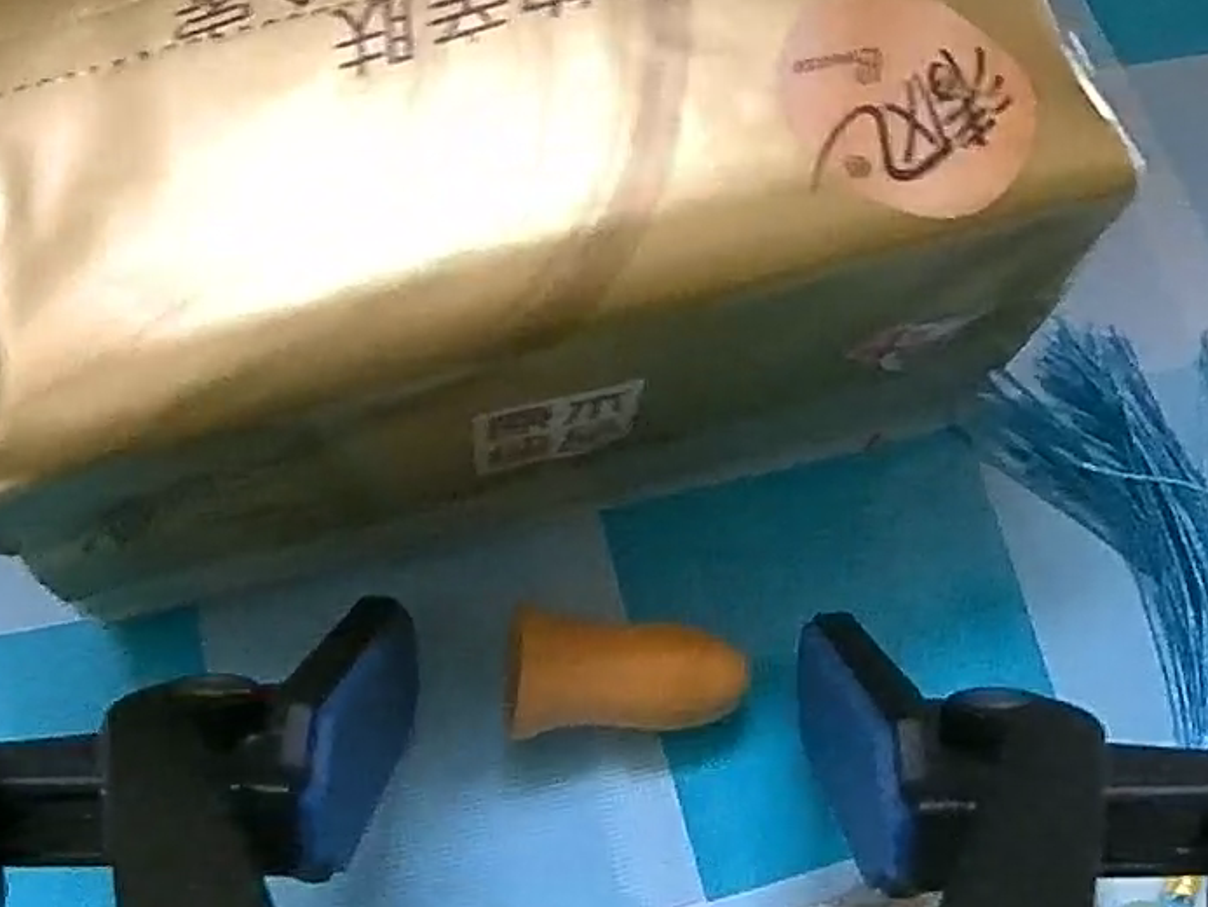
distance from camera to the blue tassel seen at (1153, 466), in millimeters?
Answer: The camera is 187mm from the blue tassel seen at (1153, 466).
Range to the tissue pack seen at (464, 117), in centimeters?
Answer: Somewhere near 13.1cm.
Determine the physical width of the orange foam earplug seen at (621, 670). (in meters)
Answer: About 0.014m, judging by the image.
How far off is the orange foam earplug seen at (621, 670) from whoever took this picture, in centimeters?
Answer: It's about 15.8cm away.
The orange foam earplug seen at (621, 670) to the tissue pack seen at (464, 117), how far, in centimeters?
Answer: Close to 7.1cm.
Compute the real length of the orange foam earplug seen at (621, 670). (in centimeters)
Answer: Roughly 3.1cm at its longest.
